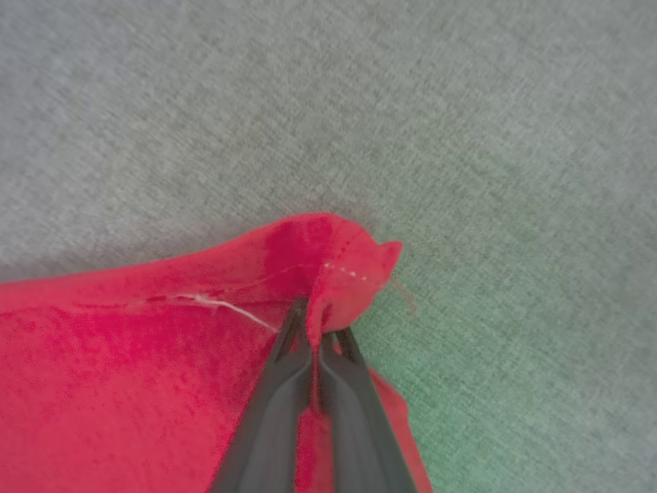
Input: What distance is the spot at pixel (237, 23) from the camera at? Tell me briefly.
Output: The depth is 3.5 inches.
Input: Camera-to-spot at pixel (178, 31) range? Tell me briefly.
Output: About 3.6 inches from the camera.
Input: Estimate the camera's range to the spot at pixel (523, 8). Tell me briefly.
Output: I'd estimate 3.6 inches.
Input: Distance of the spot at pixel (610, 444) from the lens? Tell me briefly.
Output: Roughly 3.6 inches.
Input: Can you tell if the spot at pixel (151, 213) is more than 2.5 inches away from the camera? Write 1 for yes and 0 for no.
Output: 1
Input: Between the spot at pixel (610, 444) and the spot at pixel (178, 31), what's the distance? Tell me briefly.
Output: About 6.2 inches.
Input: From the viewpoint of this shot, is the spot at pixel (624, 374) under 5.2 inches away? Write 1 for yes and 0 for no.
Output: 1
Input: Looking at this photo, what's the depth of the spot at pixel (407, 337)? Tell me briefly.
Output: 3.6 inches, roughly.
